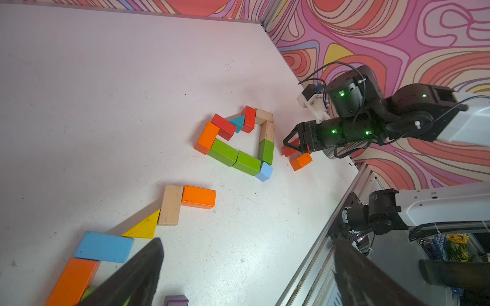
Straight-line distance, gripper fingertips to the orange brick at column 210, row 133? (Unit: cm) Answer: 30.2 cm
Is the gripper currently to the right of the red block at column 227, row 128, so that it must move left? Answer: yes
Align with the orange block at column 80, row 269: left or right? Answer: left
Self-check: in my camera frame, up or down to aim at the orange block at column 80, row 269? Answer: down
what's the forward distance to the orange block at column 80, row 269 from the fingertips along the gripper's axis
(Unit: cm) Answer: 6.4 cm
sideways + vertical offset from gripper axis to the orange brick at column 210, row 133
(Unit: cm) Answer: 7.8 cm to the left / 5.0 cm down
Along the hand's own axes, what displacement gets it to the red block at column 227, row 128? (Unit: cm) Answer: 4.3 cm to the left / 5.0 cm down / 31.8 cm forward
